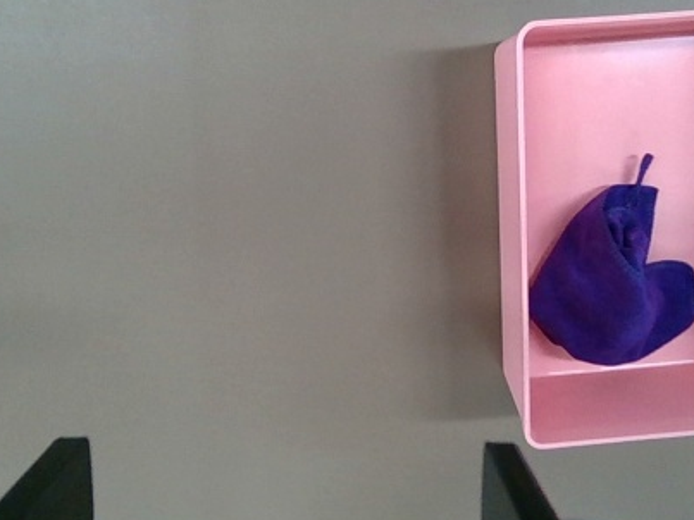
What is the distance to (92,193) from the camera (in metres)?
0.562

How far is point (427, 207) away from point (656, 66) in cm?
22.4

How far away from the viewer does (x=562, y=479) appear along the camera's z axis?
0.650 metres

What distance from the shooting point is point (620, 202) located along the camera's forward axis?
1.858ft

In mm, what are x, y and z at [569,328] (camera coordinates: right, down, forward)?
(189, 57, 576)

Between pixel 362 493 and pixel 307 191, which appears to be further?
pixel 362 493

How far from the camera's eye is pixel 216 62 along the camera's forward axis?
1.756 ft

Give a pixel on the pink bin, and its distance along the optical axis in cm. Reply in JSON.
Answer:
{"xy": [515, 229], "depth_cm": 50.8}

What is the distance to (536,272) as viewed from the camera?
1.949 ft

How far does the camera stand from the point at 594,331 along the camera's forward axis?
1.845ft

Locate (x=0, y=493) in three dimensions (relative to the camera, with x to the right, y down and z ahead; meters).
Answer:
(-0.327, 0.220, 0.636)

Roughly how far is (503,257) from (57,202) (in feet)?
1.260

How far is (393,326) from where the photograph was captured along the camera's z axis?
0.603m

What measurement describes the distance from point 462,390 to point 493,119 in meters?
0.247

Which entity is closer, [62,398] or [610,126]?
[610,126]

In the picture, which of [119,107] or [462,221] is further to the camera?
[462,221]

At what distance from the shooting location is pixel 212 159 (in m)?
0.557

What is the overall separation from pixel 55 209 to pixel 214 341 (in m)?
0.179
